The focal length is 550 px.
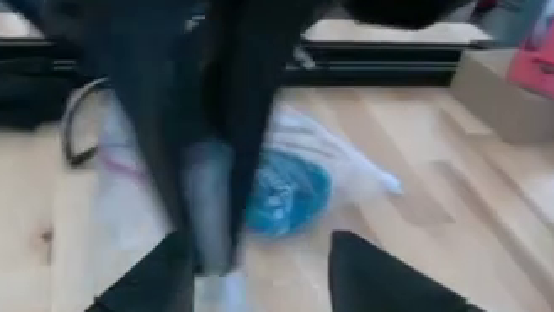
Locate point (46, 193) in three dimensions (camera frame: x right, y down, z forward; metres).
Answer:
(-0.171, 0.027, 0.391)

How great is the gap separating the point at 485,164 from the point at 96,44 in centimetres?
45.9

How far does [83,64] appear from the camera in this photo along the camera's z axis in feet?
1.658

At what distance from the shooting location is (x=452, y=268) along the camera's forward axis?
404 mm

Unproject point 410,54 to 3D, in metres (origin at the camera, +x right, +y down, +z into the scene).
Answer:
(0.153, -0.117, 0.665)

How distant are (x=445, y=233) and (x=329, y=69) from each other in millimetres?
234

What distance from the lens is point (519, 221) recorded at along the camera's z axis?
46.3cm

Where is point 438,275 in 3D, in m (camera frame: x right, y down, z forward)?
(0.111, 0.084, 0.395)

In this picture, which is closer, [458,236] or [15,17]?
[458,236]

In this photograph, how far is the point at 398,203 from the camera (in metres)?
0.455

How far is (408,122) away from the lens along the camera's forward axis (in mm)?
568

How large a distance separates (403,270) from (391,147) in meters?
0.442

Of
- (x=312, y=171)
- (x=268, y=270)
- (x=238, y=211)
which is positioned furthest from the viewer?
(x=312, y=171)

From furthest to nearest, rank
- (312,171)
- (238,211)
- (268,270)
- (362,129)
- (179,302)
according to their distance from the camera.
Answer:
(362,129)
(312,171)
(268,270)
(238,211)
(179,302)

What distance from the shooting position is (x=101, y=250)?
0.356 metres

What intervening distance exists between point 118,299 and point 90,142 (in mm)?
399

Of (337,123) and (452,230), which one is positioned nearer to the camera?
(452,230)

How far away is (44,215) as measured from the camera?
0.373 meters

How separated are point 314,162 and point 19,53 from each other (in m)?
0.311

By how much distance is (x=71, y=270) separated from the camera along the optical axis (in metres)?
0.338

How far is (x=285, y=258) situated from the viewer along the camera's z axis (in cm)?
38.1

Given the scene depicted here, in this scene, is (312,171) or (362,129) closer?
(312,171)

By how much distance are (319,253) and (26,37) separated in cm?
37.3
